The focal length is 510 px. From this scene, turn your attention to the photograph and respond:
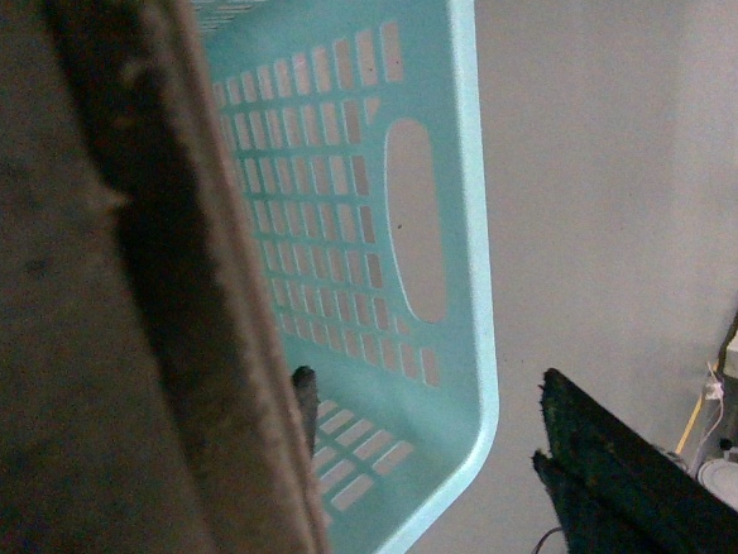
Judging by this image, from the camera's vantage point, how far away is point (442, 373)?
0.283m

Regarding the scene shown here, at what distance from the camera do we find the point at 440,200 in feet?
0.782

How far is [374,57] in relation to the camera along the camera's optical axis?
0.767ft

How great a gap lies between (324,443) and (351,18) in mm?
229

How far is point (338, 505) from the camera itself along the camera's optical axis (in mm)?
266

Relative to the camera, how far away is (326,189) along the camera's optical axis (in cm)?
28.1

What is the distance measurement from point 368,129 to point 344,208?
0.153 ft

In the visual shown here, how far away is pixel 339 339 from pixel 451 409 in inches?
3.31

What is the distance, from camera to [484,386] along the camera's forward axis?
26.9 centimetres

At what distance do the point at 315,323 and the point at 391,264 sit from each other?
0.084m

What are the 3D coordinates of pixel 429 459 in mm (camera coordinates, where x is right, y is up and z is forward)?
(34, -102, 281)

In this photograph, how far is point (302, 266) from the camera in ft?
1.048

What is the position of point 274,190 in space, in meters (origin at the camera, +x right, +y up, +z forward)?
(-0.057, 0.052, 0.308)

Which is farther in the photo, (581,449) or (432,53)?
(432,53)

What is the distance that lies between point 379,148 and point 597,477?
0.202 m

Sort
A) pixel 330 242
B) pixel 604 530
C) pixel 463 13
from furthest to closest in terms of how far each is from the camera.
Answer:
pixel 330 242 > pixel 463 13 > pixel 604 530

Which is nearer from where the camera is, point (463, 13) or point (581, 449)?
point (581, 449)

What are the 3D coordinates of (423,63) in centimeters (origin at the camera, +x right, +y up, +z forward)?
(2.4, 9.3, 21.9)

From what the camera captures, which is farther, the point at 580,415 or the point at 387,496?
the point at 387,496

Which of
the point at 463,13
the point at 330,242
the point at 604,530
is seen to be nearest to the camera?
the point at 604,530

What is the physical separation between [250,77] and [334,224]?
0.305 feet

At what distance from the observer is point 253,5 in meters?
0.245

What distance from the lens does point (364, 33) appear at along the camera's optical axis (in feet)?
0.760
